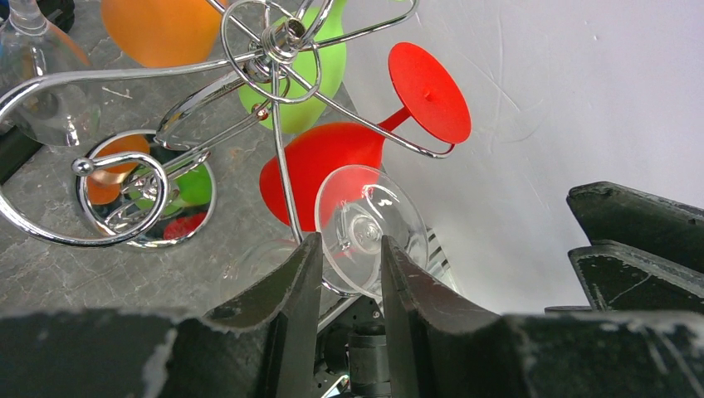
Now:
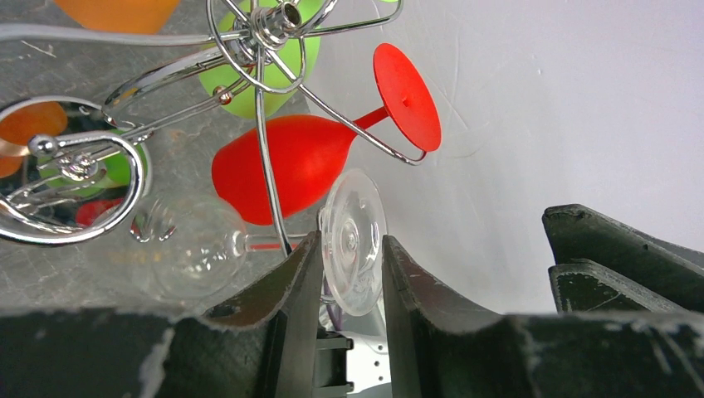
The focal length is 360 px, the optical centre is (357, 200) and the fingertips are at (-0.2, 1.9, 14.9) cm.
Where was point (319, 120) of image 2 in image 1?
[350, 126]
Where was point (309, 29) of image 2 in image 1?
[309, 39]
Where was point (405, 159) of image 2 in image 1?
[432, 154]
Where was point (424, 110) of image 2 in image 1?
[449, 102]
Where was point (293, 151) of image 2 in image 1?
[327, 158]
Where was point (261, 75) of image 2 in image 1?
[277, 88]
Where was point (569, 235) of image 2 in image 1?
[599, 215]
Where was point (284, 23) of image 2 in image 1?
[289, 38]
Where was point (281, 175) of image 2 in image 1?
[315, 182]
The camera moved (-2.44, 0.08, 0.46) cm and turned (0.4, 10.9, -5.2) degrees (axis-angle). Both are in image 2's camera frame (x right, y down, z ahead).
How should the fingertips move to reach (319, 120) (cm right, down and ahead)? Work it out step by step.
Same point in image 1: (350, 126)
Lens distortion: small
Corrected for the turn = (350, 126) rotated by (-0.4, -10.9, 5.2) degrees = (287, 124)
Parallax in x = 287 − 319 = -32 px
Pixels from centre = 287 − 357 = -70 px
Depth = (focal length × move right − pixels from centre × move ahead) ÷ parallax = (360 × (-2.44) − (-70) × 0.46) ÷ (-32) = (-878.4 − (-32.2)) ÷ (-32) = -846.2 ÷ (-32) = 26.4 cm
Right of the camera = (x − centre x) × depth ÷ focal length = (319 − 357) × 26.4 ÷ 360 = -2.8 cm
Down from the camera = (y − centre y) × depth ÷ focal length = (120 − 200) × 26.4 ÷ 360 = -5.9 cm
Offset = (right, down, depth) − fingertips = (-2.8, -5.9, 26.4) − (-0.2, 1.9, 14.9) = (-2.6, -7.8, 11.5) cm
Between the fingers? no
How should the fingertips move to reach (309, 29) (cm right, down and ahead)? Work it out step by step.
Same point in image 1: (309, 39)
Lens distortion: small
Corrected for the turn = (309, 39) rotated by (-0.4, -10.9, 5.2) degrees = (253, 28)
Parallax in x = 253 − 309 = -56 px
Pixels from centre = 253 − 357 = -104 px
Depth = (focal length × move right − pixels from centre × move ahead) ÷ parallax = (360 × (-2.44) − (-104) × 0.46) ÷ (-56) = (-878.4 − (-47.84)) ÷ (-56) = -830.56 ÷ (-56) = 14.8 cm
Right of the camera = (x − centre x) × depth ÷ focal length = (309 − 357) × 14.8 ÷ 360 = -2.0 cm
Down from the camera = (y − centre y) × depth ÷ focal length = (29 − 200) × 14.8 ÷ 360 = -7.0 cm
Offset = (right, down, depth) − fingertips = (-2.0, -7.0, 14.8) − (-0.2, 1.9, 14.9) = (-1.8, -8.9, -0.1) cm
Between the fingers? no
